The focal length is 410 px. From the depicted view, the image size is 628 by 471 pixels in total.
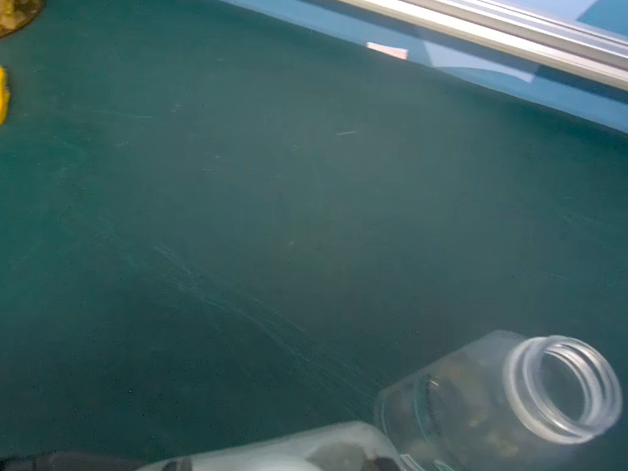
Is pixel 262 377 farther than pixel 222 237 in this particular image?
No

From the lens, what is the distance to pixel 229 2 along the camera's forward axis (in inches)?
20.76

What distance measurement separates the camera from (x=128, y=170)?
1.265 feet

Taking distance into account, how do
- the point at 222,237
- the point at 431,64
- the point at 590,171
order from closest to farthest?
the point at 222,237
the point at 590,171
the point at 431,64

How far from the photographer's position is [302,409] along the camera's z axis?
0.314 metres

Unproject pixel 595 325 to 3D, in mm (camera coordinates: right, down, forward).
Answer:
(245, 76, 397)

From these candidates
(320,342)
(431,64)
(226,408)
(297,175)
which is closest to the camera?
(226,408)

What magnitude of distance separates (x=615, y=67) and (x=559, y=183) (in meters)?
0.115

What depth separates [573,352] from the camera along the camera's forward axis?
0.193m

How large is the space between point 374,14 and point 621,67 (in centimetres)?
25.4

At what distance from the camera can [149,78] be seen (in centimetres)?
44.6

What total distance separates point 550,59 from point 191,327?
0.433 m

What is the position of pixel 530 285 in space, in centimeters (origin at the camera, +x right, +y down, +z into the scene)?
(19.5, 4.4, 40.6)

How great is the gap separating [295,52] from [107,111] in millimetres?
228

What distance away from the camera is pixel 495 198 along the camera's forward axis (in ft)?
1.470

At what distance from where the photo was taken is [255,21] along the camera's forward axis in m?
0.519

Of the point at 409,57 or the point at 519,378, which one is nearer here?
the point at 519,378

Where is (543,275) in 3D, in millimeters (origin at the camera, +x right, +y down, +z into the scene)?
(209, 36, 414)

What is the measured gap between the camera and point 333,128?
456 mm

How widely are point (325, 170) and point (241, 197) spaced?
3.57 inches

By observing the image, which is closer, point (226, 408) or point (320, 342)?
point (226, 408)

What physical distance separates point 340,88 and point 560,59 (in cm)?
22.0

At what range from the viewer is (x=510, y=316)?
38.7 centimetres
